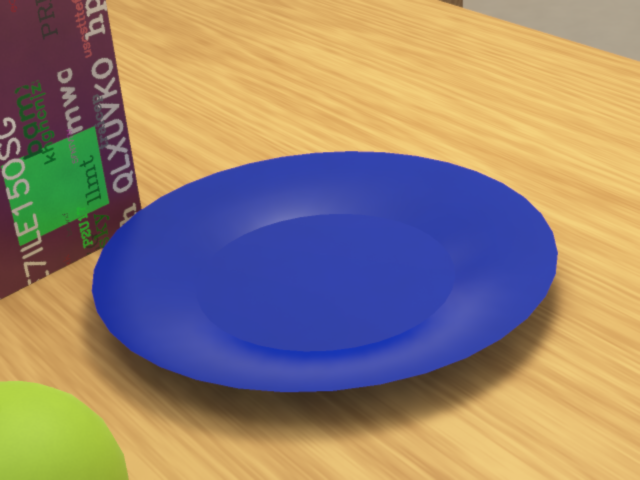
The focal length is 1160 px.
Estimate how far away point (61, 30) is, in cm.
48.6
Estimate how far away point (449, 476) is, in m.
0.385
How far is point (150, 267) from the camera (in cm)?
49.7
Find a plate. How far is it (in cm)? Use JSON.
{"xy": [324, 271], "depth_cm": 49.7}
